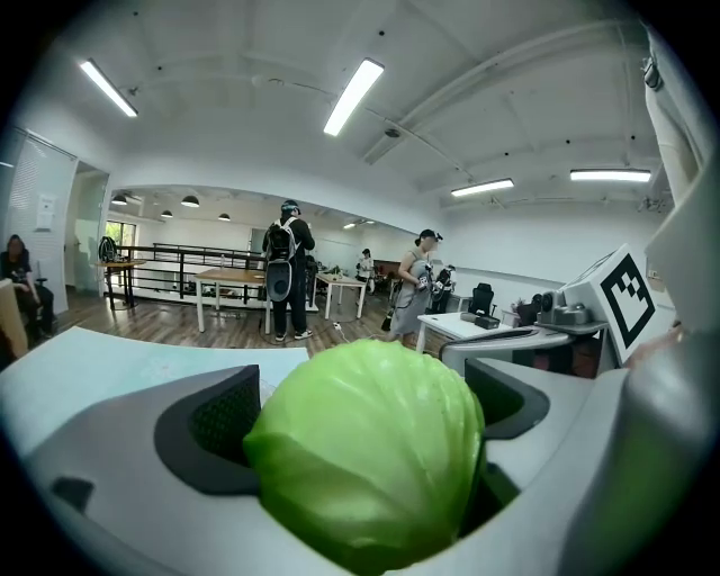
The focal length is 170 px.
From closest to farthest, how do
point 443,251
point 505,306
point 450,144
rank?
point 450,144
point 505,306
point 443,251

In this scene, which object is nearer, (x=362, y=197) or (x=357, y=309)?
(x=362, y=197)

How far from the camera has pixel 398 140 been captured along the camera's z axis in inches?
90.80

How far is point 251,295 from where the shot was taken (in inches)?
122.01

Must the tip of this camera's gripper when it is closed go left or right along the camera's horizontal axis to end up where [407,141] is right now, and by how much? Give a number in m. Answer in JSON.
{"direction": "right", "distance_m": 0.810}

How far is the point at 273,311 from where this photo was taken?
2.001 metres

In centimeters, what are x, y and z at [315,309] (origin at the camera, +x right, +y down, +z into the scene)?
(-93.0, 45.7, 331.7)

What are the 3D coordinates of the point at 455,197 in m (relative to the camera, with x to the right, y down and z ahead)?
(2.430, -2.350, 3.814)

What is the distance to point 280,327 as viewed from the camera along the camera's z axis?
202.8 cm

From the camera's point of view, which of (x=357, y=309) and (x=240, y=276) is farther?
(x=357, y=309)

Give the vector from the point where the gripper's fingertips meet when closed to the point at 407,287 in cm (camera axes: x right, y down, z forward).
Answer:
(49.1, -5.1, 170.1)

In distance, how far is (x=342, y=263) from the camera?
5.541 metres

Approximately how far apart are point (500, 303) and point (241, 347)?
4998 mm

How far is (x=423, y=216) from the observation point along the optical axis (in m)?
4.124

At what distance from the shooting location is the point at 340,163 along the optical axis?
2.931 metres

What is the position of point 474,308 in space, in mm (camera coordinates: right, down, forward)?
(2711, 524, 3660)

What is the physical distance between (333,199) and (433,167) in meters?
2.199

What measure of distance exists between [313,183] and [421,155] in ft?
7.060

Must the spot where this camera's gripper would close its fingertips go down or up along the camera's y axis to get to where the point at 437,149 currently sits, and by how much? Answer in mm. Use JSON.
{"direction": "up", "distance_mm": 2045}

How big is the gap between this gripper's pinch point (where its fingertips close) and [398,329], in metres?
1.820

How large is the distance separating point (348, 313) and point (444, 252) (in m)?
3.287

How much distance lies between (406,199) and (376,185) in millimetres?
893

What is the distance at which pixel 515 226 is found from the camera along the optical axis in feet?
9.687

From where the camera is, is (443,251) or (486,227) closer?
(486,227)

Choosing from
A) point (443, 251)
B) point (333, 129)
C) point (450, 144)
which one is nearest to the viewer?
point (333, 129)

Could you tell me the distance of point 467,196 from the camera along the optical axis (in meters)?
3.493

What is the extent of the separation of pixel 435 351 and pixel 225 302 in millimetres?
3706
